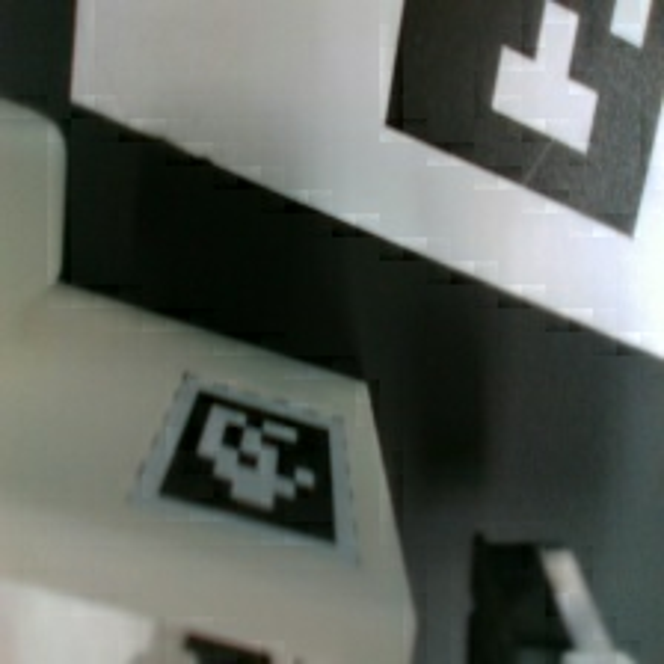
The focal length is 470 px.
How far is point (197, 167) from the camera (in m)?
0.081
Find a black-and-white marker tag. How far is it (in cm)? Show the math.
Position in the image: (223, 452)
Endpoints: (161, 438), (349, 490)
Span in pixels = √((349 − 161)² + (490 − 438)²) = 195 px
Real span ≈ 2.4 cm
Depth = focal length × real span ÷ span in pixels = 470 × 2.4 ÷ 195 = 5.8 cm
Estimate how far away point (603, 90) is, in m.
0.083
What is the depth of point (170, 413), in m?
0.062
